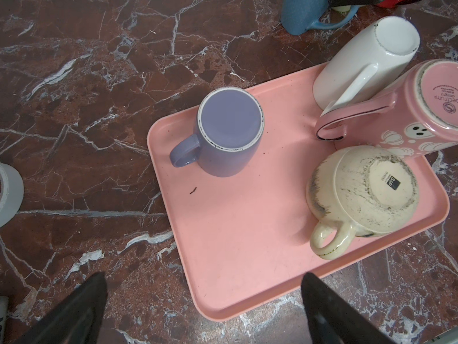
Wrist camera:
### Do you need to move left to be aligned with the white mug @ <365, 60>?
No.

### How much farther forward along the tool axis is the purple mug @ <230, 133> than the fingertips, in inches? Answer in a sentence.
The approach-axis offset between the TCP and the purple mug @ <230, 133> is 5.7 in.

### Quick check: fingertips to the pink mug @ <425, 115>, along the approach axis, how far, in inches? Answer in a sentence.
The approach-axis offset between the TCP and the pink mug @ <425, 115> is 5.0 in.

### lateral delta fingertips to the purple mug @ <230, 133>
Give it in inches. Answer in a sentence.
The left/right displacement of the purple mug @ <230, 133> relative to the tool tip is 1.1 in right.

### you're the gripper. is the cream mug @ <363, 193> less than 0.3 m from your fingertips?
Yes.

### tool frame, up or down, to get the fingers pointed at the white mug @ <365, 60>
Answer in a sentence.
To aim directly at the white mug @ <365, 60>, the end effector must shift, in its own frame, up.

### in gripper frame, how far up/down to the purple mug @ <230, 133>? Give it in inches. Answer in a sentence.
For the arm to point straight at the purple mug @ <230, 133>, its up/down shift in the gripper's own frame is 1.2 in up.

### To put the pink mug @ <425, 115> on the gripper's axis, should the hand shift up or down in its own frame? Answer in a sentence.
To aim directly at the pink mug @ <425, 115>, the end effector must shift, in its own frame, up.

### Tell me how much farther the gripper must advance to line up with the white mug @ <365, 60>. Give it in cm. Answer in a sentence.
For the fingertips to be even with the white mug @ <365, 60>, the arm must advance 20.1 cm.

